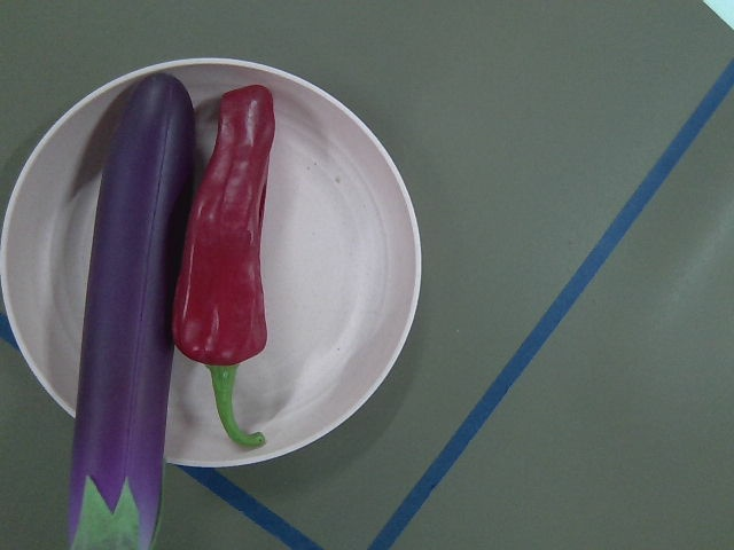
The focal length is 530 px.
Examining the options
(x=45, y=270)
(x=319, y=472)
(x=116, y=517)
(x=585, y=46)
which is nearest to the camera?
(x=116, y=517)

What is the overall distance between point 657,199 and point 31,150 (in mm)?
348

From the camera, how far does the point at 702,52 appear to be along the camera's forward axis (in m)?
0.319

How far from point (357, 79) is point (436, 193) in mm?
77

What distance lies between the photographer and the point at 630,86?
313 mm

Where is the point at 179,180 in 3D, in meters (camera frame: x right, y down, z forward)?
(-0.088, -0.045, 0.250)

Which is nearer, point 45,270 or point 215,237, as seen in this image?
point 215,237

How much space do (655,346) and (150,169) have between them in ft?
0.957

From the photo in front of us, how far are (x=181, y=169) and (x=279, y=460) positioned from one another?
0.523 feet

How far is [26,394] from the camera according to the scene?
10.76 inches

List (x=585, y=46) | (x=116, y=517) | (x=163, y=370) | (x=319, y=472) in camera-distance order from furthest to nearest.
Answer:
(x=585, y=46), (x=319, y=472), (x=163, y=370), (x=116, y=517)

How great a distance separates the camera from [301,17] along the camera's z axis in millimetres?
292

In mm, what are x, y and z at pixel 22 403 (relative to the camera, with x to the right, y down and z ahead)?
(-177, 65, 273)

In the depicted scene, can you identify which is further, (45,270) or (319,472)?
(319,472)

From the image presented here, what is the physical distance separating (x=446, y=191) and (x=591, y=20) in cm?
13.5

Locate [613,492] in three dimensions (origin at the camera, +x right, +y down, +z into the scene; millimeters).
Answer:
(143, 125, 310)

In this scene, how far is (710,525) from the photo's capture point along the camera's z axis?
31.7 cm

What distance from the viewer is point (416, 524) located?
296 mm

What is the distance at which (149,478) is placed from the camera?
227mm

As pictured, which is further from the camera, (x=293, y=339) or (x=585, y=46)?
(x=585, y=46)

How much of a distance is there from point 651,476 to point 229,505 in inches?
9.56

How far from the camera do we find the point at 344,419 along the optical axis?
0.265m

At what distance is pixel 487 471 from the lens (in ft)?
0.988
